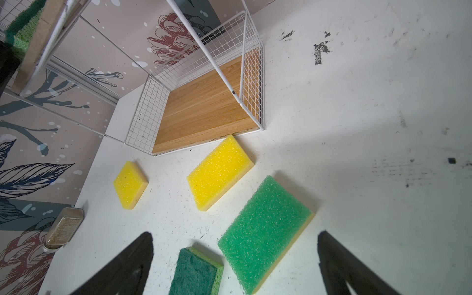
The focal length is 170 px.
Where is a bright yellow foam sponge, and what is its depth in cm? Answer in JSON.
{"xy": [227, 164], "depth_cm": 27.4}
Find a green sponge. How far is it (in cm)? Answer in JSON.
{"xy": [272, 219], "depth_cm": 20.3}
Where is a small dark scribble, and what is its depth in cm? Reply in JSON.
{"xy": [320, 47], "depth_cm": 28.7}
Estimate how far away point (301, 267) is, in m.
0.187
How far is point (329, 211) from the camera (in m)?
0.193
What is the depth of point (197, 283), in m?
0.223
